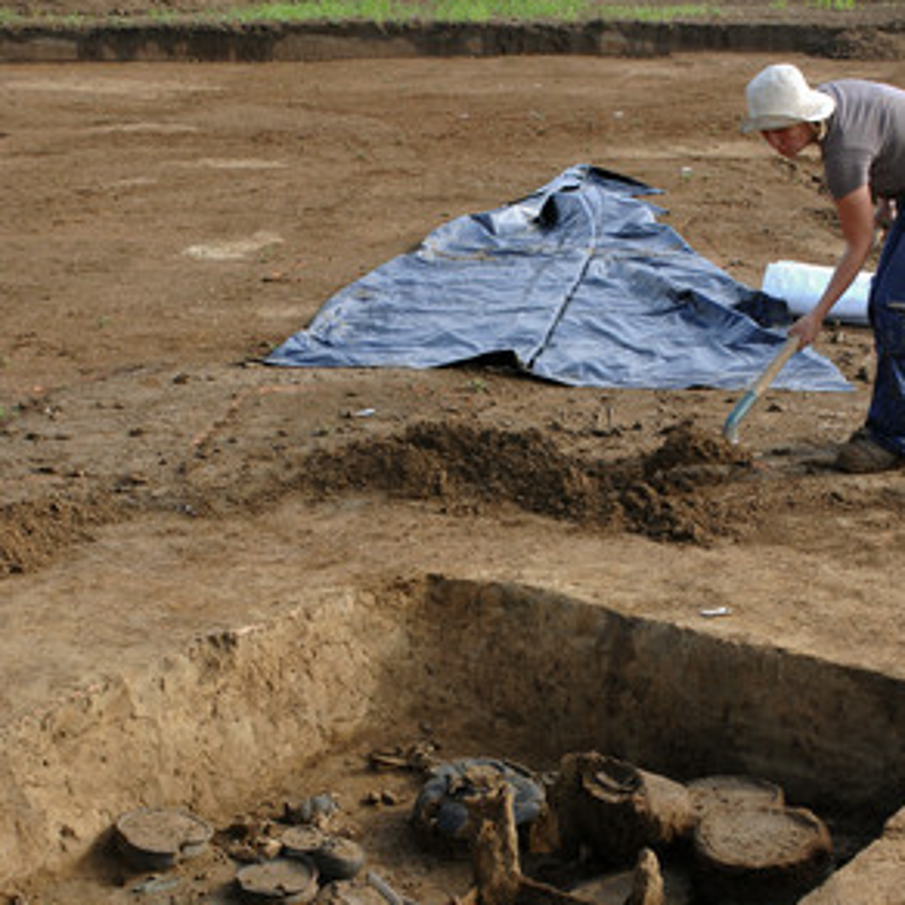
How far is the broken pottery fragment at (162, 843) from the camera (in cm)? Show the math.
Edges: (111, 835), (213, 837)
Actual span ≈ 30.5 cm
Span in the image = √((213 − 111)² + (837 − 835)²) = 102 px
Focal length ≈ 1550 px
Distance from the camera = focal length × actual span / span in the image = 1550 × 30.5 / 102 = 463.5 cm
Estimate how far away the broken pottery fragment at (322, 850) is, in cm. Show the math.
Edges: (279, 838), (365, 865)
Actual span ≈ 27.2 cm
Span in the image = √((365 − 279)² + (865 − 838)²) = 90 px
Distance from the camera = focal length × actual span / span in the image = 1550 × 27.2 / 90 = 468.4 cm
